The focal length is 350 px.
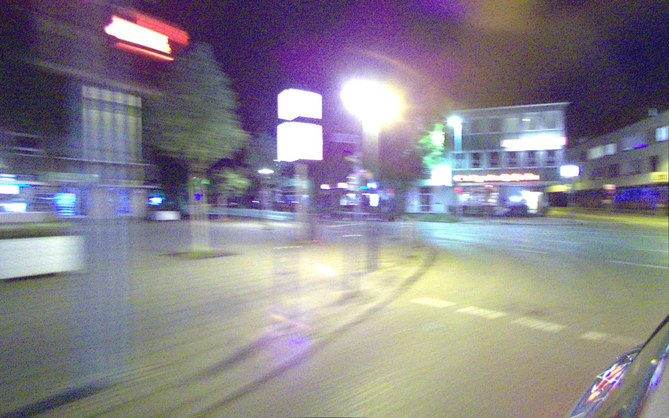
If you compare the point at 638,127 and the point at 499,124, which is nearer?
the point at 499,124

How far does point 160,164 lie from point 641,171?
5576 centimetres

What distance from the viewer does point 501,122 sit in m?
32.8

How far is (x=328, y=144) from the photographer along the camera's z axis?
45.4 metres

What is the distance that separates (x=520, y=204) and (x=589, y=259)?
2483 centimetres

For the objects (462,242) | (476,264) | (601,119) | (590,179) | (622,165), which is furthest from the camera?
(601,119)

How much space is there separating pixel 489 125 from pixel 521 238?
21.5m

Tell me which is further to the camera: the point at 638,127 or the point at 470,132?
the point at 638,127

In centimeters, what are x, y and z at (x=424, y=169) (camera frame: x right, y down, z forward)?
(841, -303, 3083)

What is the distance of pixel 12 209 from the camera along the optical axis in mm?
23514

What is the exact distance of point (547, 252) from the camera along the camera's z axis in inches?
431

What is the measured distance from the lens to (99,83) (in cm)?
266

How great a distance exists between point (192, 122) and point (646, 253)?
1394cm

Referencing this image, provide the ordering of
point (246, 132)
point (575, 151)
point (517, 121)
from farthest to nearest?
point (575, 151) → point (517, 121) → point (246, 132)

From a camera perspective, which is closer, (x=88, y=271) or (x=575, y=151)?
(x=88, y=271)

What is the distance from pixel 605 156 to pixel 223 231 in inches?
2272

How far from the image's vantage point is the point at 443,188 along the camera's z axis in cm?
3747

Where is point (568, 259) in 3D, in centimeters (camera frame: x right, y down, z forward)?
(648, 143, 938)

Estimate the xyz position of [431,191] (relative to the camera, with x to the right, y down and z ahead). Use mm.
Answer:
(12493, -1595, 42741)

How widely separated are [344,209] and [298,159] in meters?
38.0

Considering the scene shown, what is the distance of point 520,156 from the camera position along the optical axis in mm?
36788

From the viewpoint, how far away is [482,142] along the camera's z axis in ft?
109

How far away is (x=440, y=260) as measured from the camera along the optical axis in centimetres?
908
